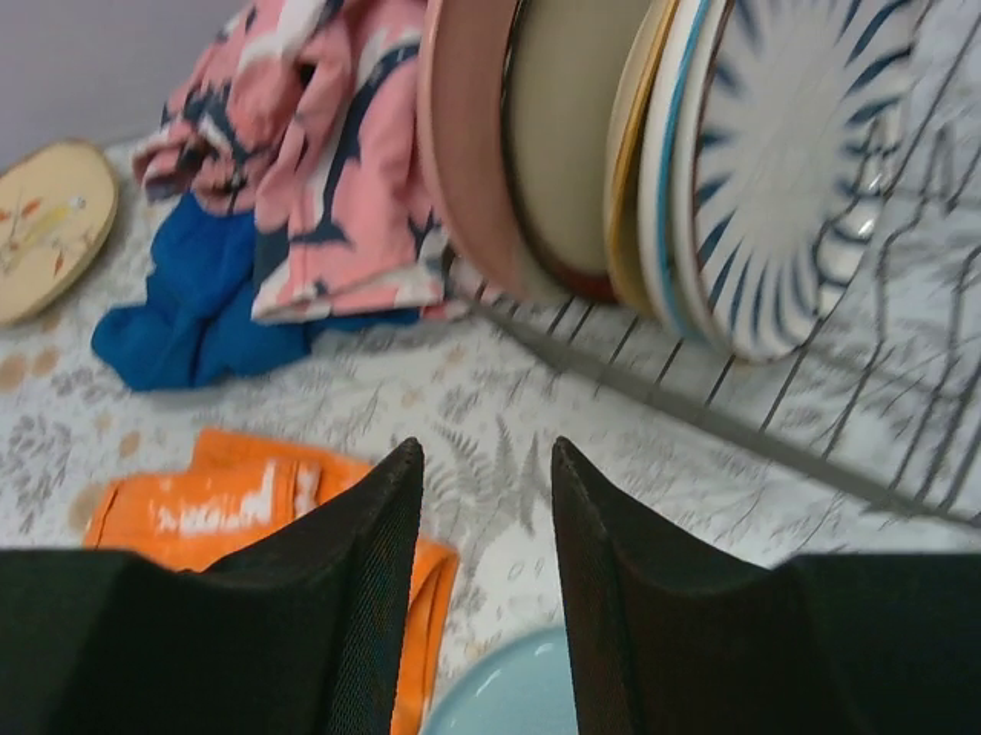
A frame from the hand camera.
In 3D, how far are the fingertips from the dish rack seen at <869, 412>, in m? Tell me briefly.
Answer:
It measures 0.263 m.
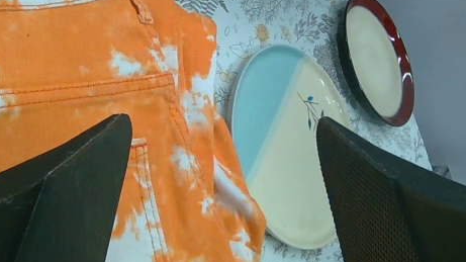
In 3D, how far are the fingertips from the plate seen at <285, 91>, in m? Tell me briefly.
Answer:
It measures 0.280 m.
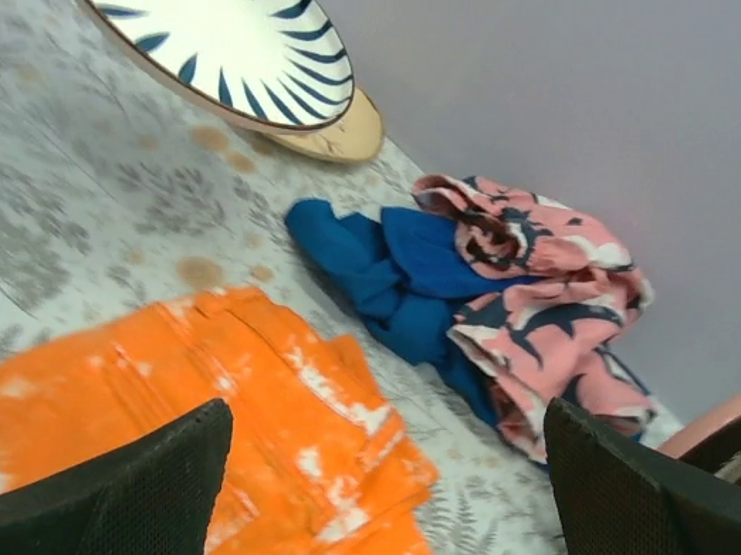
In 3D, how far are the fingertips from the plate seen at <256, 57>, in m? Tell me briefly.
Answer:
It measures 0.310 m.
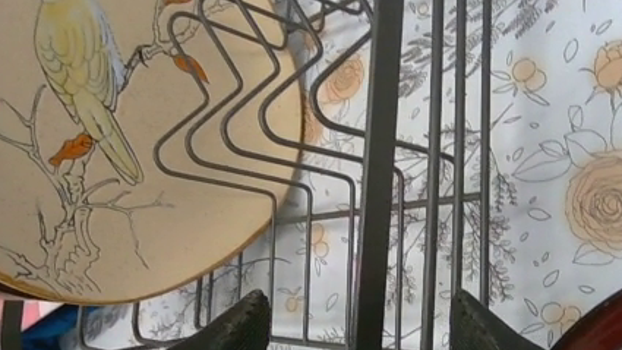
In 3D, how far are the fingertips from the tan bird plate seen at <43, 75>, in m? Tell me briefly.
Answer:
It measures 0.182 m.
